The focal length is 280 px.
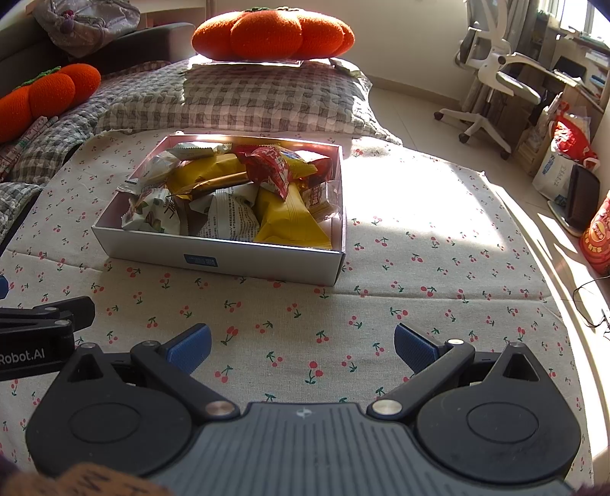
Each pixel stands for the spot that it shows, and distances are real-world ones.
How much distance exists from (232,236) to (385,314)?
15.9 centimetres

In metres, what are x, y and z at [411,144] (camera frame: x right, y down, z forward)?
(0.544, -0.573, 1.264)

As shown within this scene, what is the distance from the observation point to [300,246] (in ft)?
0.827

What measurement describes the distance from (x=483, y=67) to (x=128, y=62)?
1.649 metres

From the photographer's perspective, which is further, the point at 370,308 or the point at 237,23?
the point at 237,23

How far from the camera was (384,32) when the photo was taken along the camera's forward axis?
157.3 cm

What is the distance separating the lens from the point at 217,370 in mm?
203

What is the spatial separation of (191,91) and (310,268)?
0.431 m

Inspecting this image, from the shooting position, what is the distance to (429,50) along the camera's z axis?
1.608 meters

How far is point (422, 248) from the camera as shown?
0.311 metres

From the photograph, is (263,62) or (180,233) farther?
(263,62)

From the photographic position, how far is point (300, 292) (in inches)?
10.07

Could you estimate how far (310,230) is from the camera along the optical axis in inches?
10.17

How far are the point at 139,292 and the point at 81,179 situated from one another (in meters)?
0.272

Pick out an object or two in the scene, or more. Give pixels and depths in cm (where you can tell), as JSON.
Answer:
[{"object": "shallow white box", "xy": [267, 263], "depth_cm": 24.4}, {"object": "red packet", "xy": [269, 172], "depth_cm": 25.6}, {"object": "white office chair", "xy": [492, 76], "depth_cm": 103.3}, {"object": "red sack", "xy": [597, 237]}]

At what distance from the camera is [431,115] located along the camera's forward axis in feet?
5.428

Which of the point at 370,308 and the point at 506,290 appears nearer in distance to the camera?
the point at 370,308

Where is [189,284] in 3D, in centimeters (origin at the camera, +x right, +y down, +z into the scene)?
(-10.8, 2.4, 25.7)
